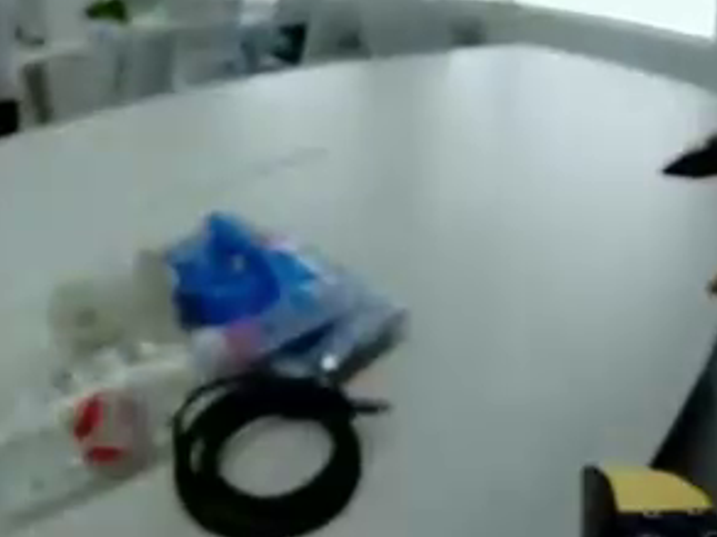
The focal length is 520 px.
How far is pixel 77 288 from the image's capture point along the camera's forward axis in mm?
329

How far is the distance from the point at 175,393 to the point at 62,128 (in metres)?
0.88

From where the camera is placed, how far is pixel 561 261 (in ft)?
1.61

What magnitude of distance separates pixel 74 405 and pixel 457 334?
271 mm

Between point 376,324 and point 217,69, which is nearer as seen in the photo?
point 376,324

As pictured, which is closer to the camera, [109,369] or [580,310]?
[109,369]

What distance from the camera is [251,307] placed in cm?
36.6

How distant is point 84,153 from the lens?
2.535ft

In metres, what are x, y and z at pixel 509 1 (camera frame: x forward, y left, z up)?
(2.509, -0.876, 1.434)

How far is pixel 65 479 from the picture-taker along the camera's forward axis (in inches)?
9.92

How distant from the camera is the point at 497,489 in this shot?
0.27 m

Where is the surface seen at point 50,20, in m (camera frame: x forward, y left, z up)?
(4.206, 3.051, 2.568)

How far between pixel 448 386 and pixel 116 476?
0.22m

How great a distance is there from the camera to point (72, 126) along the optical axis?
938mm

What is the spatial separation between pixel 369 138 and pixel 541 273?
426mm

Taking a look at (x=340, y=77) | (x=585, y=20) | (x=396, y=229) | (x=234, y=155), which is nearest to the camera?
(x=396, y=229)

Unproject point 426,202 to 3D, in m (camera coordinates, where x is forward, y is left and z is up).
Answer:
(0.604, -0.080, 0.076)

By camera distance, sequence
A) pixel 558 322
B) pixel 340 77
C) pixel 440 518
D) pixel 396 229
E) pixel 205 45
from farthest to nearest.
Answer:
pixel 205 45, pixel 340 77, pixel 396 229, pixel 558 322, pixel 440 518

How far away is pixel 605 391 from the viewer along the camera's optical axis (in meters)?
0.34

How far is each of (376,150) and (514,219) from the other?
0.27m

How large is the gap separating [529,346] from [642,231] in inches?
11.24

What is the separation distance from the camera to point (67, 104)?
2643 mm

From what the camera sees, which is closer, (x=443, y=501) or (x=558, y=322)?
(x=443, y=501)
